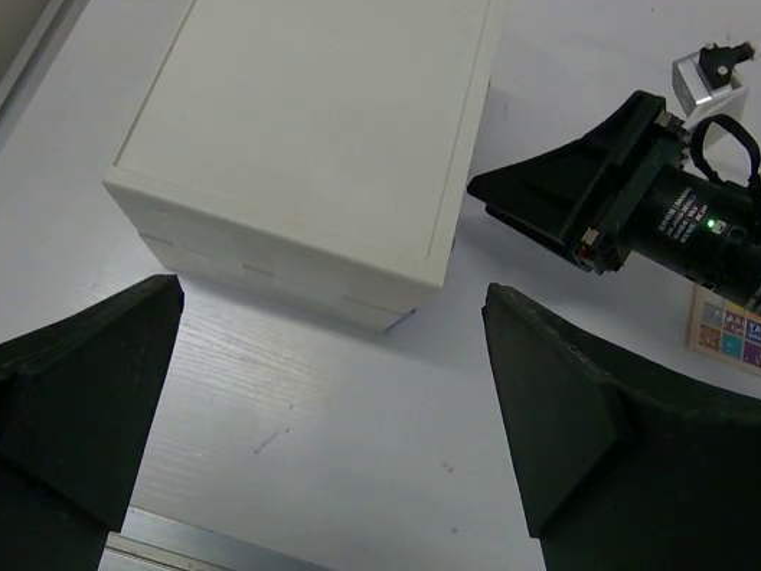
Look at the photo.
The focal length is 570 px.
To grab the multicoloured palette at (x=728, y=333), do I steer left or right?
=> Right, no doubt.
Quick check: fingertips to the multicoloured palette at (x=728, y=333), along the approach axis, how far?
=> Approx. 0.144 meters.
